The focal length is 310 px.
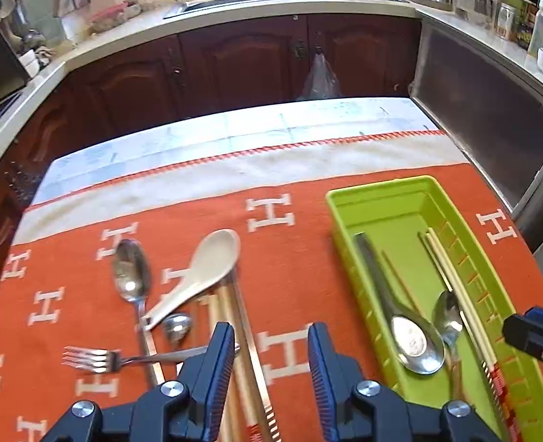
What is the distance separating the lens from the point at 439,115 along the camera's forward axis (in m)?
0.810

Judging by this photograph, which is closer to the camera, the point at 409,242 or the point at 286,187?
the point at 409,242

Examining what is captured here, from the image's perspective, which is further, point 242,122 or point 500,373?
point 242,122

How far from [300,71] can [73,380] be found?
37.30 inches

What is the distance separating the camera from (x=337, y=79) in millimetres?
908

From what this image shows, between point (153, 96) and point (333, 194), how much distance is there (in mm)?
788

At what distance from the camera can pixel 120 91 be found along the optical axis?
79.0cm

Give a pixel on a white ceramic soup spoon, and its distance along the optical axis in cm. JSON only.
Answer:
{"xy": [201, 274], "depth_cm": 26.6}

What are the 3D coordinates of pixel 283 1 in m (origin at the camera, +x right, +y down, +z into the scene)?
(0.033, -0.637, 0.713)

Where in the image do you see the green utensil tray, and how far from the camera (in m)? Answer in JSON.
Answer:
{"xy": [384, 194], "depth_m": 0.281}

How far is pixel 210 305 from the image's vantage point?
25.3 cm

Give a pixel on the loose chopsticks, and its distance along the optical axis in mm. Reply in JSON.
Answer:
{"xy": [253, 382], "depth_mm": 208}

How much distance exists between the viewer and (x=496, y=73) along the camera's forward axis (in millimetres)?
522

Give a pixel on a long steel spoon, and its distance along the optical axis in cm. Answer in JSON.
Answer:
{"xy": [130, 269], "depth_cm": 26.6}

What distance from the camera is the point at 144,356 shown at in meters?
0.223

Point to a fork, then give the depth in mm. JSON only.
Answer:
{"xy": [102, 360], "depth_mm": 222}

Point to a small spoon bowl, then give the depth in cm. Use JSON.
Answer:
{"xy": [177, 328], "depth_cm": 23.9}

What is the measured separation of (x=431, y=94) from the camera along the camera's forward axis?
0.824m

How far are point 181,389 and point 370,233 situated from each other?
10.01 inches

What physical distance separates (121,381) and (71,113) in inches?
32.76

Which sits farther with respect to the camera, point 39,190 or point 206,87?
point 206,87

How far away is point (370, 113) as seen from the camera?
1.484ft

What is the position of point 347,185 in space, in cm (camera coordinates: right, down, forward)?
(8.6, -4.2, 34.0)
